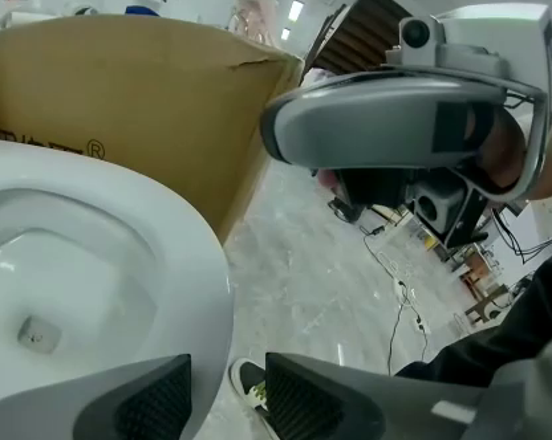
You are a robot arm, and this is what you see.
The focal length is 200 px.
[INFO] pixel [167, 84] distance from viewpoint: 197 millimeters
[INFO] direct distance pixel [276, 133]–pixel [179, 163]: 221 millimeters
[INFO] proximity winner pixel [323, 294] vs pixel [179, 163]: Pixel [179, 163]
